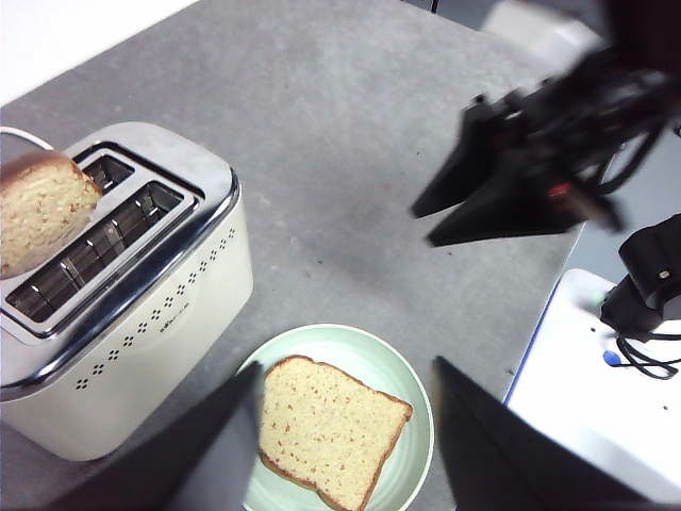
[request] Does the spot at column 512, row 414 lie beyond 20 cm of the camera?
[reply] no
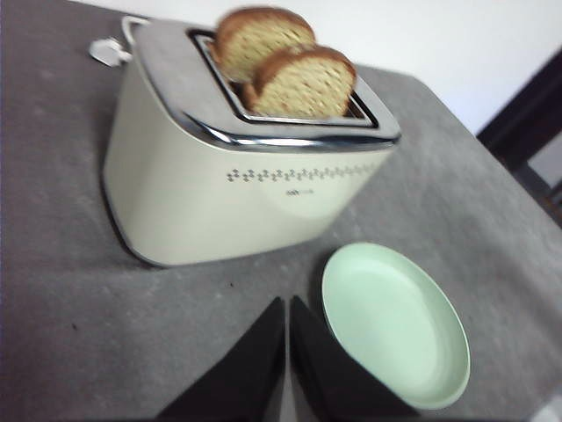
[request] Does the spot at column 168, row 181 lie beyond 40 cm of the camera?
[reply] no
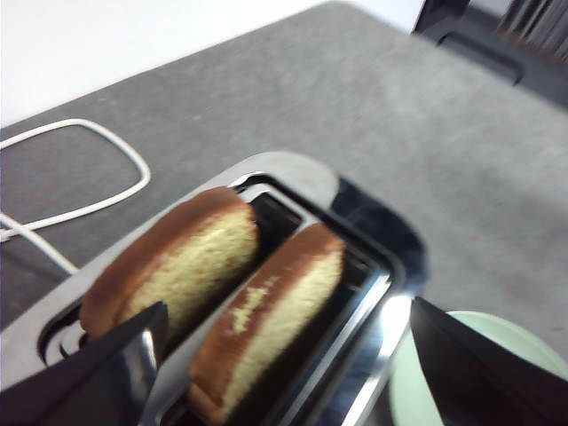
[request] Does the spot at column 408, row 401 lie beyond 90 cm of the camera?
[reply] no
